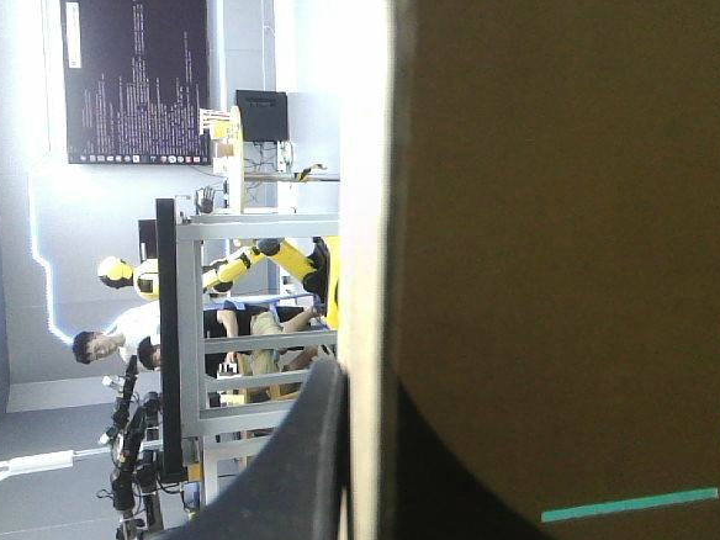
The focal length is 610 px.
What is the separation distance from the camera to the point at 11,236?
479.6 cm

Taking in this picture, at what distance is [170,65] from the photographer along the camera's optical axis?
4840mm

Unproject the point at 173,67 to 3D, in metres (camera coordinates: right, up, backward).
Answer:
(-1.500, 1.634, -4.846)

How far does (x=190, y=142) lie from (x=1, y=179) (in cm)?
144.6

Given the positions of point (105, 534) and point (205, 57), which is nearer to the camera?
point (105, 534)

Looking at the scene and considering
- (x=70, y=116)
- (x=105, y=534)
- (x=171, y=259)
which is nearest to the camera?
(x=171, y=259)

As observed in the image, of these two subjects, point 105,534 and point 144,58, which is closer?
point 105,534

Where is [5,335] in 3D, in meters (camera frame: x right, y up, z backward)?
(-2.829, -0.524, -4.911)

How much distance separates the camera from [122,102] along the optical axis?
15.776 ft

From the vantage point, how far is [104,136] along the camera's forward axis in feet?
15.819

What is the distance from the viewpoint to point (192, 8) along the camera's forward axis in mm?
4807

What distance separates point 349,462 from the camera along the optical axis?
0.105 m

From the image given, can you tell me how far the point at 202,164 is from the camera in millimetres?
5025

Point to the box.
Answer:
(555,226)

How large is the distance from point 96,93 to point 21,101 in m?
0.549

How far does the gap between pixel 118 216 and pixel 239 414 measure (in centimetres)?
352.3

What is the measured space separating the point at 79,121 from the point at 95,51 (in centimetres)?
56.0

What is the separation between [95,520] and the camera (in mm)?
3912
